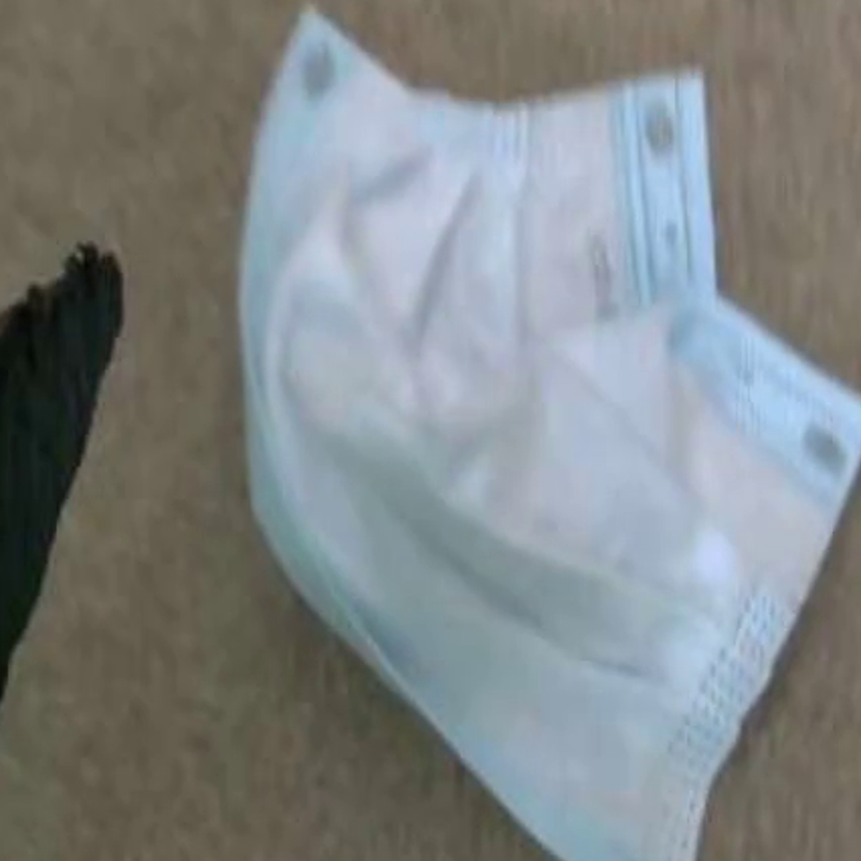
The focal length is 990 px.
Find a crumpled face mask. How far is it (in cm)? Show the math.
Location: (526, 512)
Edge pixels: (242, 337), (825, 555)
Apparent size = sqrt((825 - 242)^2 + (555 - 337)^2) = 622 px
Actual size: about 11.1 cm
Depth = focal length * actual size / apparent size = 990 * 11.1 / 622 = 17.7 cm
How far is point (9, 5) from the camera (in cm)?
24.0
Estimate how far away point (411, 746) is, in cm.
18.0
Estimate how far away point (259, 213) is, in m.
0.196
